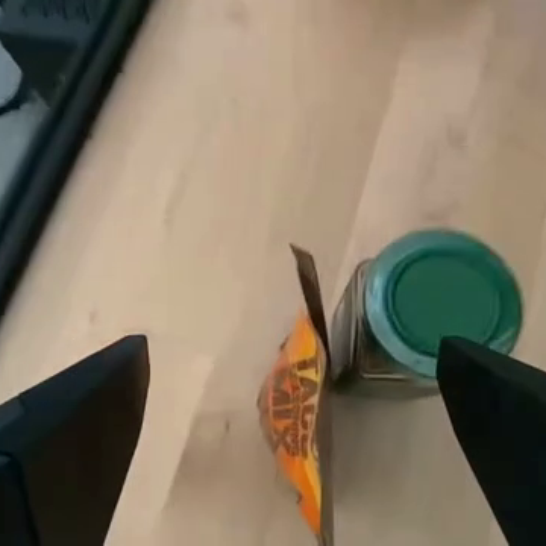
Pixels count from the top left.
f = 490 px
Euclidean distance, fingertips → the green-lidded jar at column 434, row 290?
2.0 in
